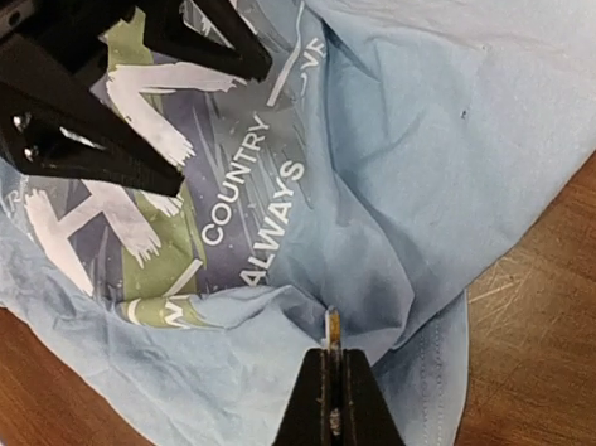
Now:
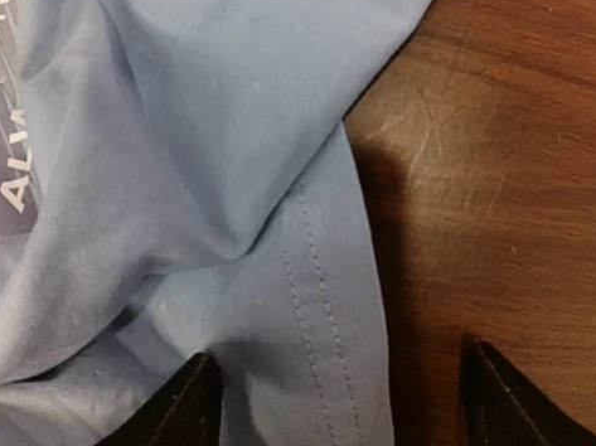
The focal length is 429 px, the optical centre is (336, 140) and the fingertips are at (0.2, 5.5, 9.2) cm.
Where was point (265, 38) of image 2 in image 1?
[436, 236]
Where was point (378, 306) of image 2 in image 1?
[464, 383]
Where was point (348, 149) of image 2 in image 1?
[466, 303]
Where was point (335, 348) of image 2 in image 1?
[438, 402]
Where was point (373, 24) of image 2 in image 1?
[494, 240]
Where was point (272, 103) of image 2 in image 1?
[434, 272]
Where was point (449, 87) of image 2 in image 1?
[527, 277]
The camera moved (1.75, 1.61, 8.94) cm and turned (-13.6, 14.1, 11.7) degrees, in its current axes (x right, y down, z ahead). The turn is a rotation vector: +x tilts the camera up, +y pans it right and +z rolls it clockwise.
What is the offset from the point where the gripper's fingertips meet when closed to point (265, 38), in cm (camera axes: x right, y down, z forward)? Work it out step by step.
Same point in image 1: (436, 236)
Lens distortion: too large to triangulate
Depth ~ 9.5 cm
Right of the camera = (x - centre x) * depth / focal length = (265 - 336) * 9.5 / 429 = -1.6 cm
Down from the camera = (y - centre y) * depth / focal length = (38 - 140) * 9.5 / 429 = -2.3 cm
From the fingertips = (right, down, depth) - fingertips = (-1.6, -2.3, 9.5) - (0.2, 5.5, 9.2) = (-1.8, -7.8, 0.3) cm
Would the fingertips close on that exact spot? no
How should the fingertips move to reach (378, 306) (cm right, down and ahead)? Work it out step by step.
Same point in image 1: (464, 383)
Lens distortion: too large to triangulate
Depth ~ 9.0 cm
Right of the camera ~ 0.9 cm
Down from the camera ~ 3.7 cm
From the fingertips = (right, down, depth) - fingertips = (0.9, 3.7, 9.0) - (0.2, 5.5, 9.2) = (0.7, -1.8, -0.2) cm
Would the fingertips close on that exact spot? maybe
